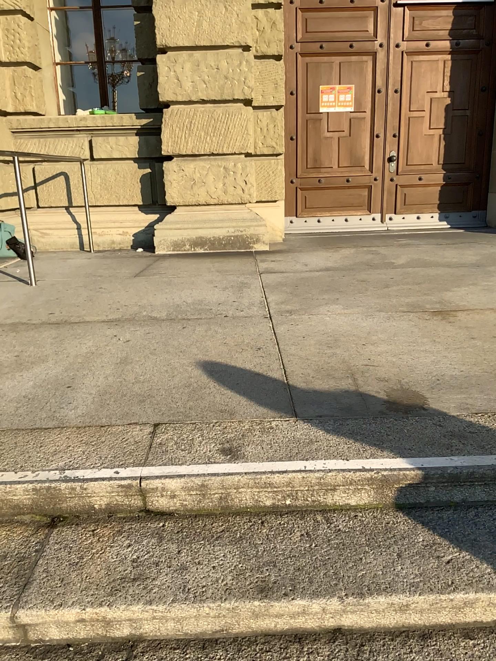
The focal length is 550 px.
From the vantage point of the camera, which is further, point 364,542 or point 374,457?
point 374,457

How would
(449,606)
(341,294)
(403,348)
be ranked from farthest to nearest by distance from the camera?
1. (341,294)
2. (403,348)
3. (449,606)

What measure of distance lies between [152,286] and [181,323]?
102 cm

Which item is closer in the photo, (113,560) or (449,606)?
(449,606)

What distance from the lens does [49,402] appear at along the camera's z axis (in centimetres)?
206

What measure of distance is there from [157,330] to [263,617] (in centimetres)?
187

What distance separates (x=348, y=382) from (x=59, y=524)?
3.88 ft

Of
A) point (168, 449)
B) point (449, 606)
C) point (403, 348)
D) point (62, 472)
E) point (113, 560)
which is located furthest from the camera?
point (403, 348)

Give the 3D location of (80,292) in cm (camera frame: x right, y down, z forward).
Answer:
(-119, -23, 393)

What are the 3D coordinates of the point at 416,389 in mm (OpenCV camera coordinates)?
(643, 254, 2088)

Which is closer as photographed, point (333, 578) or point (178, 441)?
point (333, 578)

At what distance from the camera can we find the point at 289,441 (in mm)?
1713

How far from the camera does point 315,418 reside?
74.1 inches

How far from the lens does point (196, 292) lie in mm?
3814

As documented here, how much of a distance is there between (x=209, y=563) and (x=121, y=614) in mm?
240

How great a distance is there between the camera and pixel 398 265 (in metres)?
4.43

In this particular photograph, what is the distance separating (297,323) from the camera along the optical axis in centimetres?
304

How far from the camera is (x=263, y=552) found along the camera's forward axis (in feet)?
4.66

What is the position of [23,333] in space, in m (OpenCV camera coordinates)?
(-1.22, 0.05, 2.99)

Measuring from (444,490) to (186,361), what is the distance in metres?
1.26

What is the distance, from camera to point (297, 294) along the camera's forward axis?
3684 millimetres

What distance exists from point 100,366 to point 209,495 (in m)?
1.07

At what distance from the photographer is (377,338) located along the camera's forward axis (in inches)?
107
